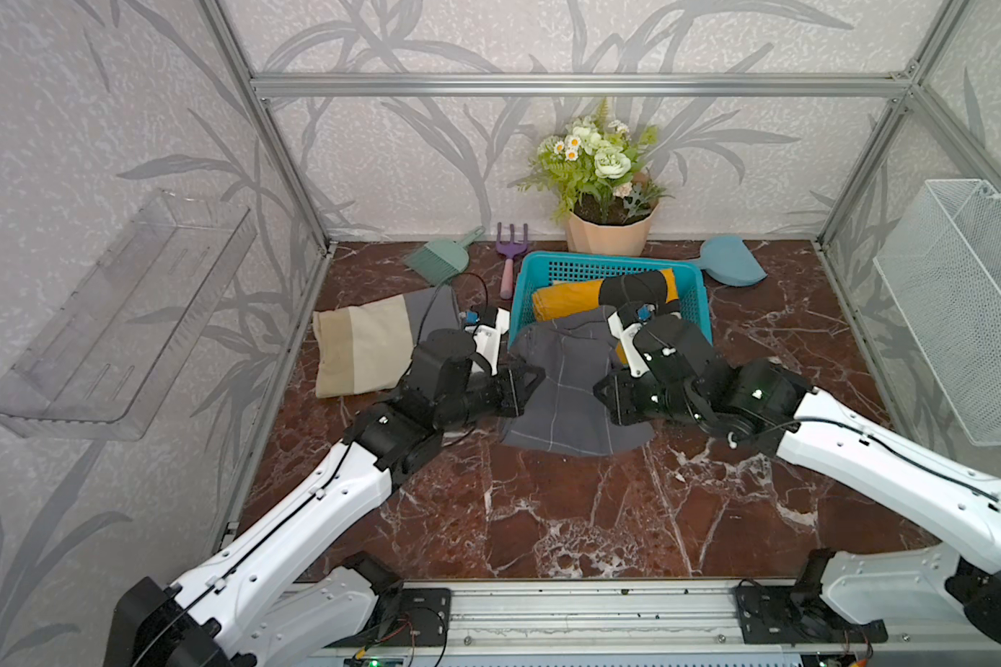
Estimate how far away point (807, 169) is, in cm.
114.0
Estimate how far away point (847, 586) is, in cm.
60.5
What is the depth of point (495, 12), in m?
0.89
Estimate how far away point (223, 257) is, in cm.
71.3
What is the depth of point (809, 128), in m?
1.07
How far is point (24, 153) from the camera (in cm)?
57.7
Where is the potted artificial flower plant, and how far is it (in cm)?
(591, 179), 92.3 cm
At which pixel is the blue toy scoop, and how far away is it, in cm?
(728, 259), 119.1 cm
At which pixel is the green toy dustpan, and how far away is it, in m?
(439, 262), 1.184 m
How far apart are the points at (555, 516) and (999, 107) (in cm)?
93.2
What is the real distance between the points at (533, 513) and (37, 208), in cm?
75.1
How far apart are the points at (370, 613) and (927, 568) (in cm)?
60.4
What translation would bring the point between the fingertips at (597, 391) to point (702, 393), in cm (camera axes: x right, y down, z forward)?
9.0, -3.9, -20.2
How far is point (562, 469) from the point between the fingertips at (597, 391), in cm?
22.7
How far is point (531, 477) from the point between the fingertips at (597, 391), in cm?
24.2
